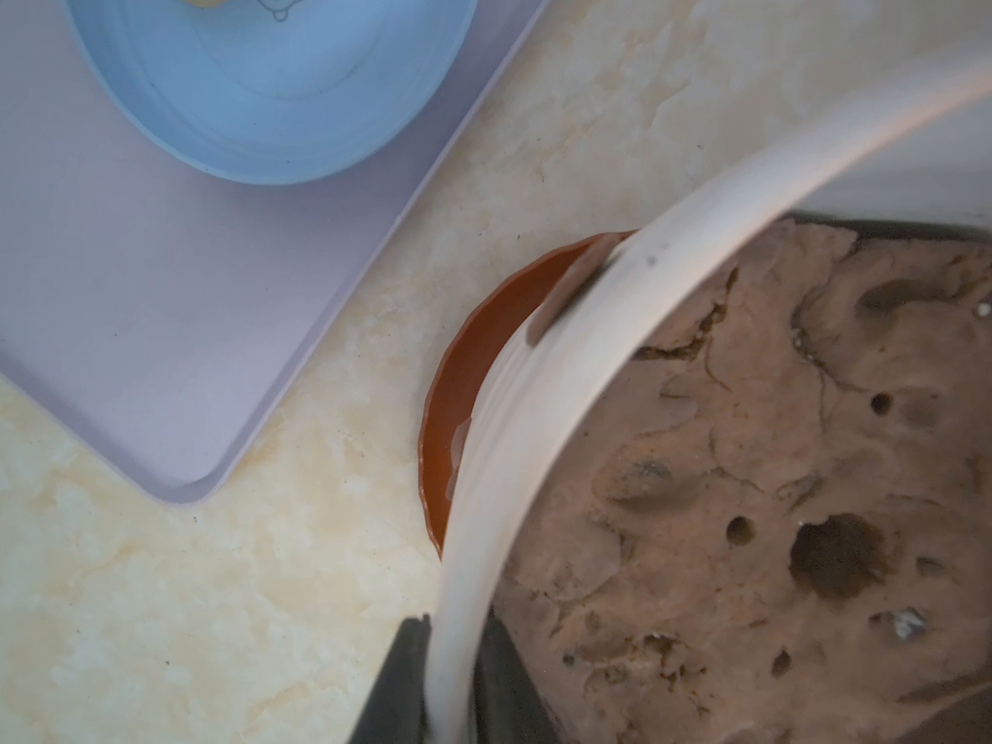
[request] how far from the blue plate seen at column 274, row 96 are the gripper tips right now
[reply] Around 0.225 m
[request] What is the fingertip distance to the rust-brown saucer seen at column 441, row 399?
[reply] Around 0.120 m
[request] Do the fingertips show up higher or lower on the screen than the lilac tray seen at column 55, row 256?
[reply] Lower
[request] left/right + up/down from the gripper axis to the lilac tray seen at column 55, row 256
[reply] 0.206 m left; 0.046 m up
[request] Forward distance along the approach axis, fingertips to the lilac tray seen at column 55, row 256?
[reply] Around 0.169 m
